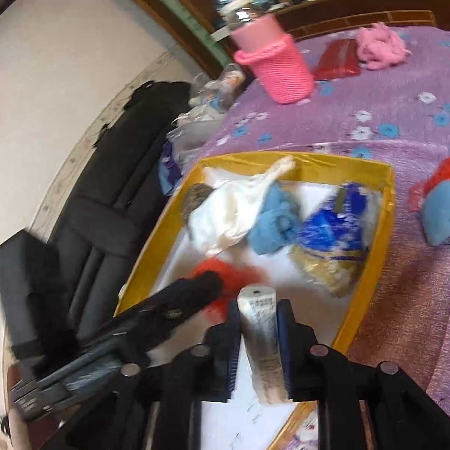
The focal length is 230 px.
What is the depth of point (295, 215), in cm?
16.8
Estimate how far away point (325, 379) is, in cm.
6.7
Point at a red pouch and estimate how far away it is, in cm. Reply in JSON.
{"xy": [337, 61], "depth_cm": 26.5}
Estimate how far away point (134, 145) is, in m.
0.94
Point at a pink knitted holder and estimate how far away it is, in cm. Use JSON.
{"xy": [281, 68], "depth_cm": 24.9}
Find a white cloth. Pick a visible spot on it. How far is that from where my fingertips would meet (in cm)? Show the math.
Where the fingertips would meet: pixel (260, 310), depth: about 12.9 cm
White cloth: pixel (229, 212), depth: about 17.5 cm
Forward = object depth - fingertip depth = 17.5 - 12.9 = 4.6 cm
Right of the fingertips: about -2.3 cm
Down from the fingertips: about -6.2 cm
Total distance = sqrt(forward^2 + right^2 + down^2) = sqrt(4.6^2 + (-2.3)^2 + (-6.2)^2) = 8.1 cm
